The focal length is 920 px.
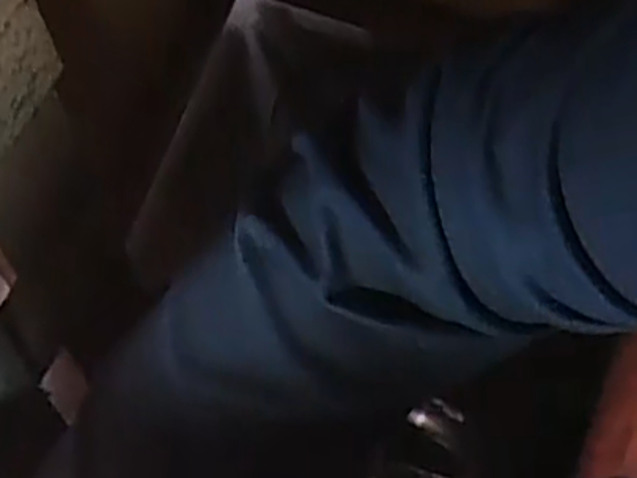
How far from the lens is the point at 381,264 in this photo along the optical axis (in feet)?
0.987

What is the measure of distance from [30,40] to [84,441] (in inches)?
11.26

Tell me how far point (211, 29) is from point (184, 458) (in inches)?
32.28

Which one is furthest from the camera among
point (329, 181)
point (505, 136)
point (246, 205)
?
point (246, 205)

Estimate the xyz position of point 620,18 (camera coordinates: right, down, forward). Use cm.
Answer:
(8.2, -6.0, 24.8)

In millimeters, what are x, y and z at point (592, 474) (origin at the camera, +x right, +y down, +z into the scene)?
(85, 73, 291)

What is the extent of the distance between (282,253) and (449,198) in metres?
0.059

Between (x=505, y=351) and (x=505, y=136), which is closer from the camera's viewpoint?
(x=505, y=136)

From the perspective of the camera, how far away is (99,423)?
326 millimetres

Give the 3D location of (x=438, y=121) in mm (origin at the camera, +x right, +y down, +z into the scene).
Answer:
(36, -36, 279)

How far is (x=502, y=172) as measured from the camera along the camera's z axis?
0.271 meters

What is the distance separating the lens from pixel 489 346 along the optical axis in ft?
1.050

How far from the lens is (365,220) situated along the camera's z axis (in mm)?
294

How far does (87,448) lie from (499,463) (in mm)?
184

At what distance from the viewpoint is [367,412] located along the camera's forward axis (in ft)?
1.115

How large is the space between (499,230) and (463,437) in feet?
0.496

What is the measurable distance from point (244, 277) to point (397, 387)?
0.070 metres

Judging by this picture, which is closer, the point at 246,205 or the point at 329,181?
the point at 329,181

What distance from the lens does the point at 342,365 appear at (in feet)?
1.045

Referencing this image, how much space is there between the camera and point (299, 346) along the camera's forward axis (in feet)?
1.026

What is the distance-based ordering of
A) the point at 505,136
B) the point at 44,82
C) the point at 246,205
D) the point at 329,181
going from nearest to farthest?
the point at 505,136 < the point at 329,181 < the point at 44,82 < the point at 246,205

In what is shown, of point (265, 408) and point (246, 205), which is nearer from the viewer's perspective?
point (265, 408)

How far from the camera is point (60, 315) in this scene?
0.950 meters
